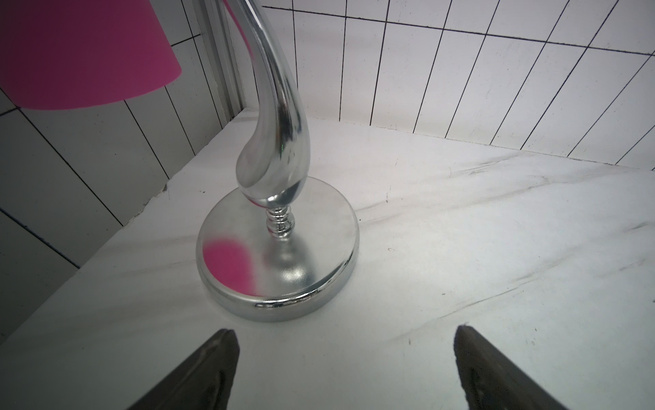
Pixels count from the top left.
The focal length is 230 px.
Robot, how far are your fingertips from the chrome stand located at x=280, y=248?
112 mm
